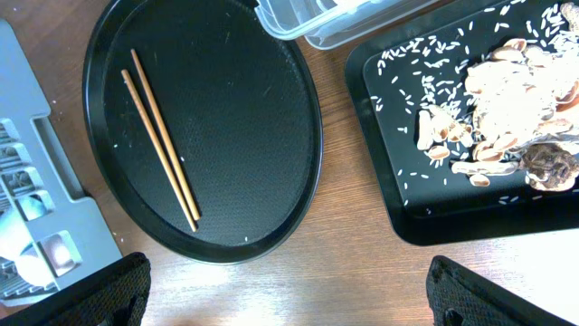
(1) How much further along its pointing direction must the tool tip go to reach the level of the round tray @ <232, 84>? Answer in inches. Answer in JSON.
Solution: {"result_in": 10.8}
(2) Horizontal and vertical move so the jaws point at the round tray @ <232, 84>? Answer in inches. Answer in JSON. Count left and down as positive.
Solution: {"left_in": 2.6, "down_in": -0.5}
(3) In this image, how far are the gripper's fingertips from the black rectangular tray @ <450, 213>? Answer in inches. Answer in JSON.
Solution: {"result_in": 9.7}
